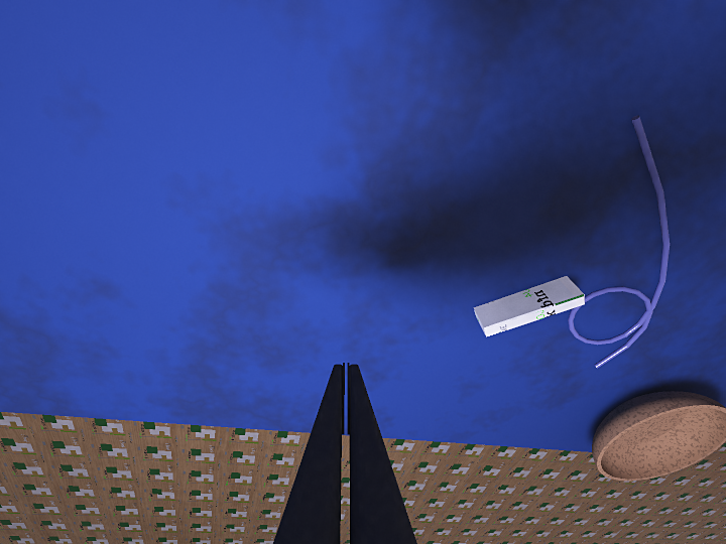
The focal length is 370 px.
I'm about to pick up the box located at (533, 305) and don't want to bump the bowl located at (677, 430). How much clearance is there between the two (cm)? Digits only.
13.0
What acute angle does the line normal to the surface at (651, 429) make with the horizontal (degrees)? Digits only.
90
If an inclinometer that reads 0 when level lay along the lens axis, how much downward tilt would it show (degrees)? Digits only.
56
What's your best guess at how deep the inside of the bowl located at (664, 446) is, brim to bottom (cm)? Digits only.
2.2
